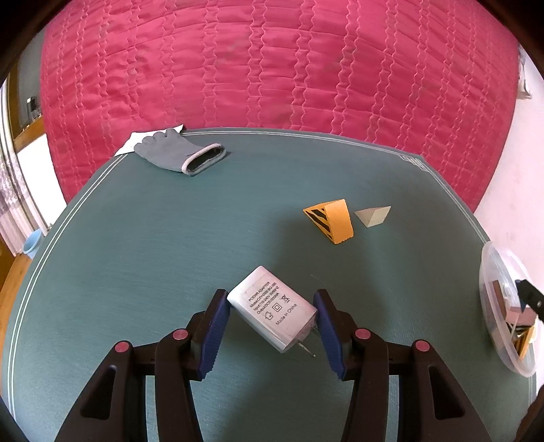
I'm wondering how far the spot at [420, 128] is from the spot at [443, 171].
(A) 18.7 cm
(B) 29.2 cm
(A)
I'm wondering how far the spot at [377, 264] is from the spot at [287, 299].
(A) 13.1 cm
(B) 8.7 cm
(A)
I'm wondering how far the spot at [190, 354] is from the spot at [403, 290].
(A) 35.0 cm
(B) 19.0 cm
(B)
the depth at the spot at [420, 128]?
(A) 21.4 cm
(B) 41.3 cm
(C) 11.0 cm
(B)
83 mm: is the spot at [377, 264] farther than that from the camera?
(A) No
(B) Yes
(B)
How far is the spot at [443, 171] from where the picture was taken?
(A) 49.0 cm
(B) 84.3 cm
(A)
